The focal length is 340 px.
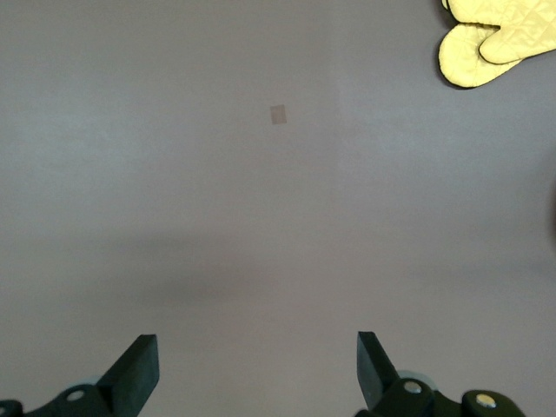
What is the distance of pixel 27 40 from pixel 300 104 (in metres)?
0.46

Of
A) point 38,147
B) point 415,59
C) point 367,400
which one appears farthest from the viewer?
point 38,147

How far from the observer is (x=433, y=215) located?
0.56 meters

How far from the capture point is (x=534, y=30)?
50.2 centimetres

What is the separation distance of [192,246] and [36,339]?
0.34m

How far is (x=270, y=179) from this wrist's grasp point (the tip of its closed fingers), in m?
0.42

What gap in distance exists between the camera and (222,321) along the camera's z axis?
59.6 centimetres

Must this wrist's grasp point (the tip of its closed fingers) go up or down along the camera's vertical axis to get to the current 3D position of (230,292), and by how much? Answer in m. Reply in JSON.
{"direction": "down", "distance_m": 0.078}

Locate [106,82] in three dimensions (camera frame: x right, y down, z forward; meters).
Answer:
(-0.289, -0.215, 0.554)

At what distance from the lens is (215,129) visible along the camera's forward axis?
1.829 feet

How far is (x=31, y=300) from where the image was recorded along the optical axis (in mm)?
603

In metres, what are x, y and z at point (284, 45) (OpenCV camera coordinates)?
(0.006, -0.268, 0.539)

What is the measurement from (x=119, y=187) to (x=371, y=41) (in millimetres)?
482

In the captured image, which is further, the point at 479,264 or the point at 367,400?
the point at 479,264

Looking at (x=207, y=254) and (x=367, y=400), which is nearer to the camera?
(x=367, y=400)

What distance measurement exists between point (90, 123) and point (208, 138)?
202 mm

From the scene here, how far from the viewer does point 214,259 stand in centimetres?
58.3

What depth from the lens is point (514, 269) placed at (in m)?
0.57

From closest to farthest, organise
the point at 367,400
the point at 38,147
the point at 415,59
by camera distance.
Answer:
the point at 367,400, the point at 415,59, the point at 38,147

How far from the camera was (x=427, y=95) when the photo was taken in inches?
21.30

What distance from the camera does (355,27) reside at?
53.3cm

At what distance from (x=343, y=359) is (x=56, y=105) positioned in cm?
66.1

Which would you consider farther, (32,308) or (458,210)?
(32,308)

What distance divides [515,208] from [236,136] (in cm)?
48.0

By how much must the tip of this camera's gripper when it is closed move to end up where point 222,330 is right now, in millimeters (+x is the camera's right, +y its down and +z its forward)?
(-93, 148, 434)

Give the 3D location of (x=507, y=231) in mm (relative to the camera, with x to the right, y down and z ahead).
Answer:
(383, 32, 562)

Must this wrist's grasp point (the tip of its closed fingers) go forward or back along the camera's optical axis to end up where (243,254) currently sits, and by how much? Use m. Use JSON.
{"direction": "forward", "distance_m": 0.416}
